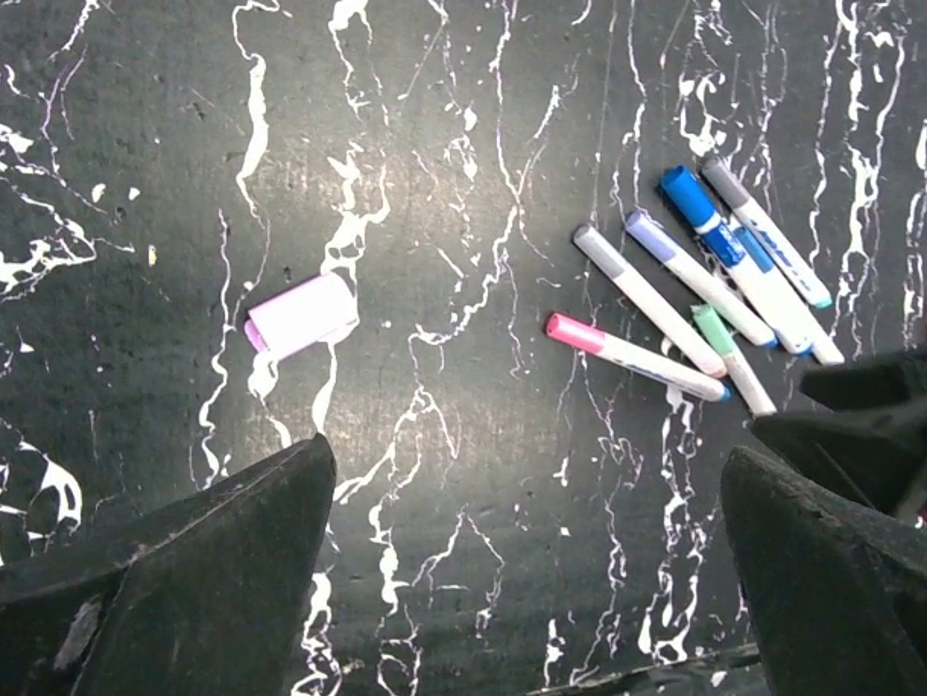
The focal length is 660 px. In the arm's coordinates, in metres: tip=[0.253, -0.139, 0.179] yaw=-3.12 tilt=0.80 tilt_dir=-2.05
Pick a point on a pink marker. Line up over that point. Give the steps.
Pink marker: at (573, 333)
Spot straight below the gripper: (366, 349)
Offset right in the image ≈ 0.103 m
Offset up in the image ≈ 0.002 m
Image right, in the arm's axes = (cos(yaw), sin(yaw)) = (cos(-3.12), sin(-3.12)) = (-1.000, -0.022)
Image up, in the arm's axes = (-sin(yaw), cos(yaw)) = (0.022, -1.000)
Move = offset right × image right + offset up × image up = 0.103 × (-1.000, -0.022) + 0.002 × (0.022, -1.000) = (-0.103, -0.004) m
Target = tip + move = (0.253, -0.139) + (-0.103, -0.004) = (0.150, -0.143) m
Length of the move = √((-0.103)² + (-0.004)²) = 0.103 m
Lined up already (within 0.02 m)? 0.103 ≥ 0.02, so no
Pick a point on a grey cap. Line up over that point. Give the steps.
Grey cap: at (716, 174)
Spot straight below the gripper: (366, 349)
Offset right in the image ≈ 0.190 m
Offset up in the image ≈ 0.084 m
Image right, in the arm's axes = (cos(yaw), sin(yaw)) = (cos(-3.12), sin(-3.12)) = (-1.000, -0.022)
Image up, in the arm's axes = (-sin(yaw), cos(yaw)) = (0.022, -1.000)
Move = offset right × image right + offset up × image up = 0.190 × (-1.000, -0.022) + 0.084 × (0.022, -1.000) = (-0.188, -0.088) m
Target = tip + move = (0.253, -0.139) + (-0.188, -0.088) = (0.065, -0.227) m
Length of the move = √((-0.188)² + (-0.088)²) = 0.208 m
Lined up already (within 0.02 m)? 0.208 ≥ 0.02, so no
